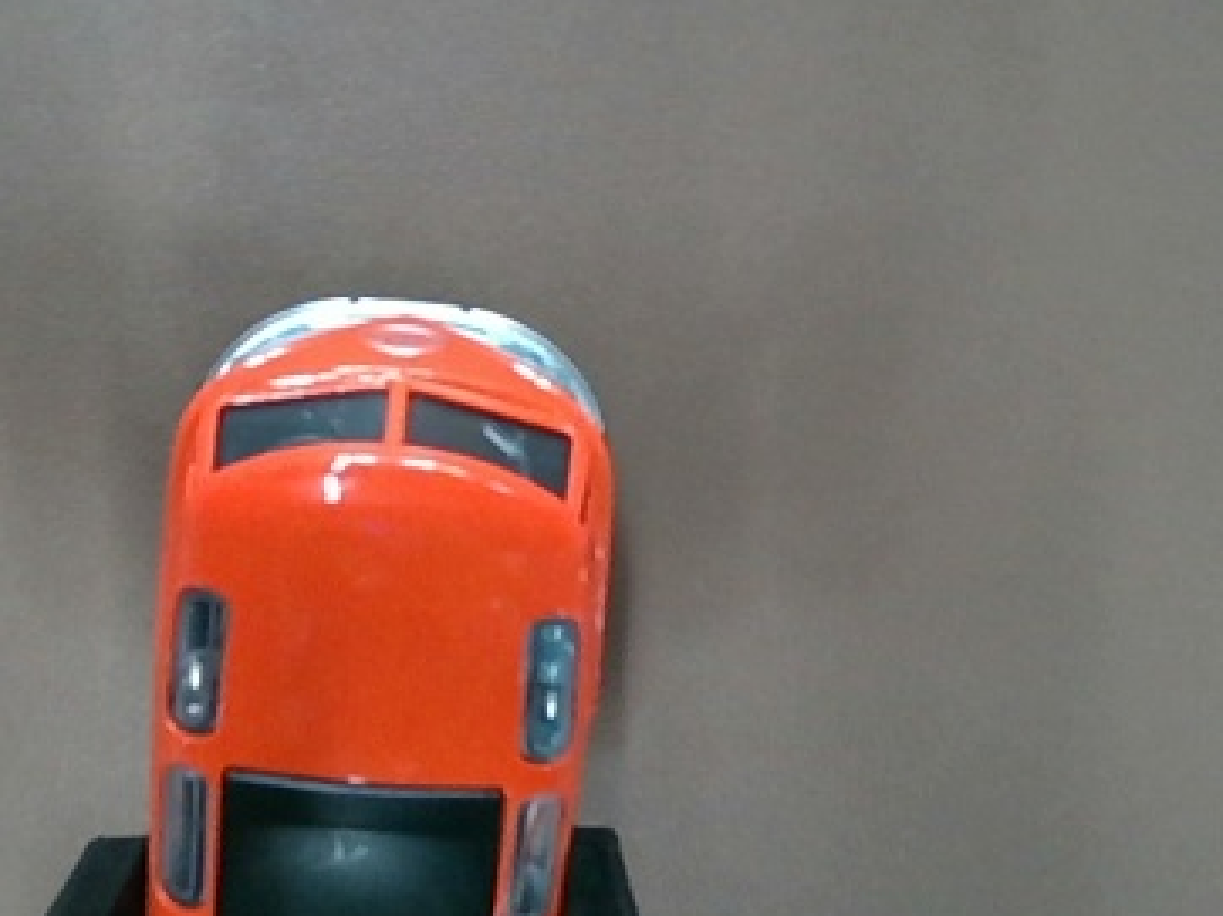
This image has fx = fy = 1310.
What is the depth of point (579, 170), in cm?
16.4
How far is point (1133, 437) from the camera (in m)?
0.168
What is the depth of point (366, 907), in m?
0.122
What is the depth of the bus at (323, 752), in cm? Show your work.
Physical size ≈ 4.2 cm
Endpoints: (154, 744), (582, 766)
Size in pixels = √((582 − 154)² + (766 − 744)²) = 429 px
Depth = focal length × physical size ÷ size in pixels = 1310 × 4.2 ÷ 429 = 12.8 cm
